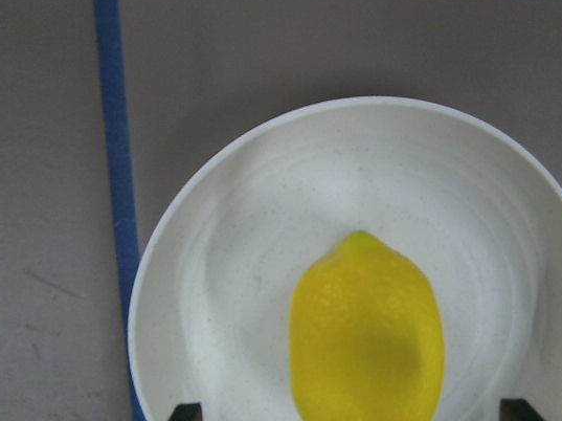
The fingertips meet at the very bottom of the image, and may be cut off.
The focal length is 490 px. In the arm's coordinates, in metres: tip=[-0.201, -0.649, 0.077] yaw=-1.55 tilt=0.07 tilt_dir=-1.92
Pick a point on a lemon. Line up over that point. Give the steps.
Lemon: pixel (366, 347)
Spot straight below the gripper: (344, 398)
Error right in the image ~ 0.008 m
Error up in the image ~ 0.019 m
Image right, in the arm's axes = (cos(yaw), sin(yaw)) = (cos(-1.55), sin(-1.55)) = (0.021, -1.000)
Image up, in the arm's axes = (-sin(yaw), cos(yaw)) = (1.000, 0.021)
Move = error right * image right + error up * image up = 0.008 * (0.021, -1.000) + 0.019 * (1.000, 0.021) = (0.019, -0.008) m
New position = tip + move = (-0.201, -0.649) + (0.019, -0.008) = (-0.182, -0.657) m
Distance to move = sqrt(0.019**2 + (-0.008)**2) = 0.021 m
Already lined up (within 0.02 m)? 0.021 >= 0.02, so no
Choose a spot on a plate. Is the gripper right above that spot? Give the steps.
Plate: pixel (412, 173)
Spot straight below the gripper: (344, 398)
Error right in the image ~ 0.038 m
Error up in the image ~ 0.076 m
Image right, in the arm's axes = (cos(yaw), sin(yaw)) = (cos(-1.55), sin(-1.55)) = (0.021, -1.000)
Image up, in the arm's axes = (-sin(yaw), cos(yaw)) = (1.000, 0.021)
Move = error right * image right + error up * image up = 0.038 * (0.021, -1.000) + 0.076 * (1.000, 0.021) = (0.077, -0.036) m
New position = tip + move = (-0.201, -0.649) + (0.077, -0.036) = (-0.124, -0.685) m
Distance to move = sqrt(0.077**2 + (-0.036)**2) = 0.085 m
Lined up (within 0.02 m)? 0.085 >= 0.02, so no
